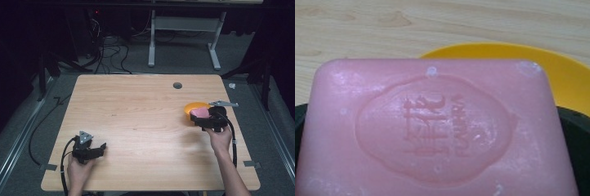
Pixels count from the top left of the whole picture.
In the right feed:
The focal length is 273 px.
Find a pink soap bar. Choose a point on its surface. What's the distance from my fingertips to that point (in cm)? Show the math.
Where the fingertips would meet: at (427, 124), depth ≈ 11.2 cm
Pink soap bar: at (435, 146), depth ≈ 7.1 cm
Ahead = object depth − fingertip depth = 7.1 − 11.2 = -4.1 cm
Right of the fingertips ≈ -0.1 cm
Down from the fingertips ≈ 0.3 cm
Straight-line distance = √(ahead² + right² + down²) = √((-4.1)² + (-0.1)² + 0.3²) = 4.1 cm
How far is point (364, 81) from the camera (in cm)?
8.0
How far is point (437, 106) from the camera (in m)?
0.07
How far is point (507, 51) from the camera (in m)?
0.18
